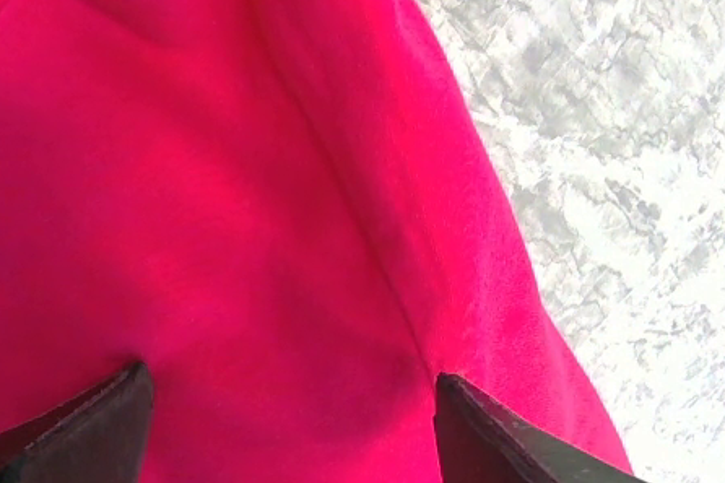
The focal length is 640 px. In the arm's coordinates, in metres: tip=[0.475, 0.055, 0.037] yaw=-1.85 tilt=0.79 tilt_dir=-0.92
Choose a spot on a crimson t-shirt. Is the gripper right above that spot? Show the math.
Crimson t-shirt: at (122, 158)
Where the gripper would land: (270, 370)
Offset right in the image ≈ -0.032 m
Offset up in the image ≈ 0.052 m
Image right, in the arm's axes = (cos(yaw), sin(yaw)) = (cos(-1.85), sin(-1.85)) = (-0.276, -0.961)
Image up, in the arm's axes = (-sin(yaw), cos(yaw)) = (0.961, -0.276)
Move = offset right × image right + offset up × image up = -0.032 × (-0.276, -0.961) + 0.052 × (0.961, -0.276) = (0.059, 0.016) m
Target = tip + move = (0.475, 0.055) + (0.059, 0.016) = (0.534, 0.071) m
Distance to move = √(0.059² + 0.016²) = 0.061 m
Lined up (within 0.02 m)? 0.061 ≥ 0.02, so no
